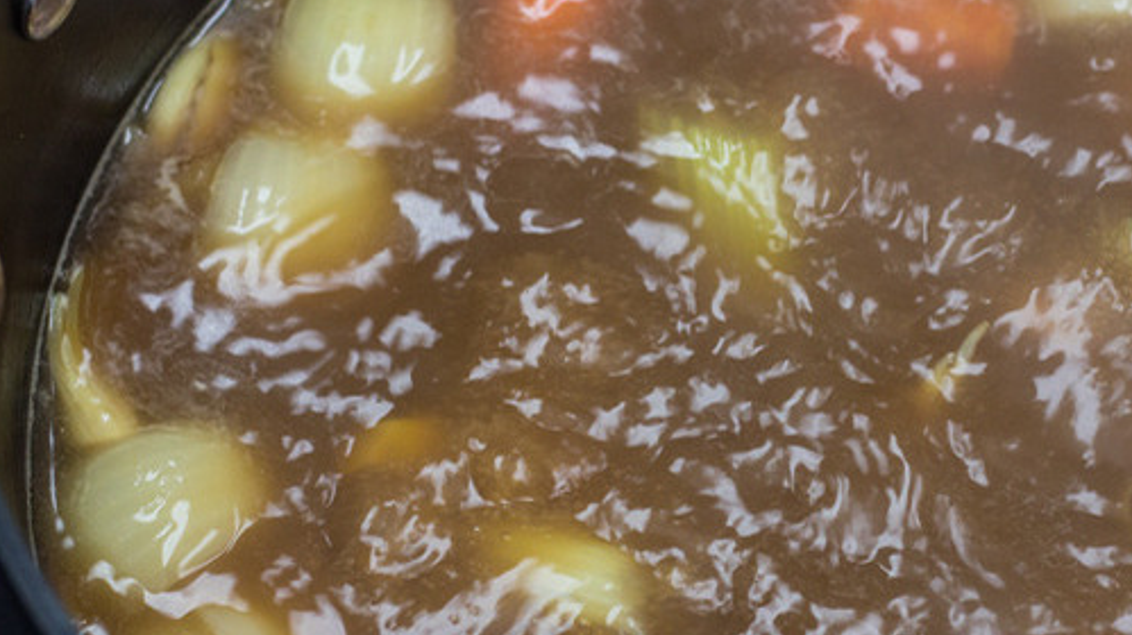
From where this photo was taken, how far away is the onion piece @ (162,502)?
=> About 44.3 cm
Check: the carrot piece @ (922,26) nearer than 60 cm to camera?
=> Yep
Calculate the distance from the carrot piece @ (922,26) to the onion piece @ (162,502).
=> About 14.0 cm
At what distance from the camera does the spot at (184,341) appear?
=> About 46.0 cm
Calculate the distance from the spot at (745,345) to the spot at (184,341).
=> About 8.3 cm
